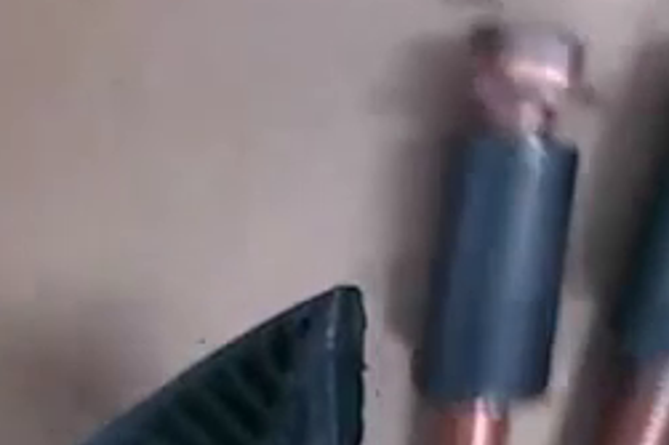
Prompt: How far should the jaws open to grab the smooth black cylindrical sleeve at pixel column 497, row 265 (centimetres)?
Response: 1.8 cm

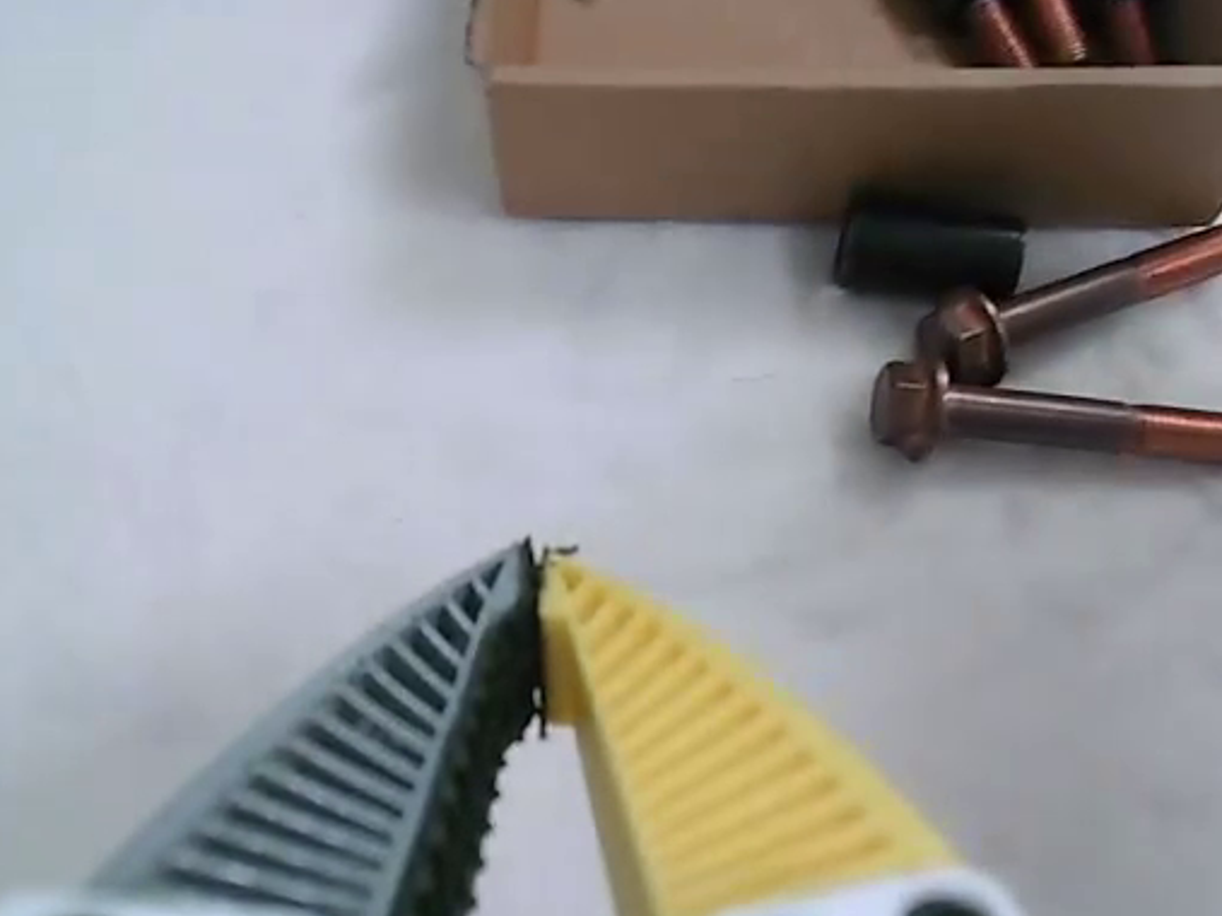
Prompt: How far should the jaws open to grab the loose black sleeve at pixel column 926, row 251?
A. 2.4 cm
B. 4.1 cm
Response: A

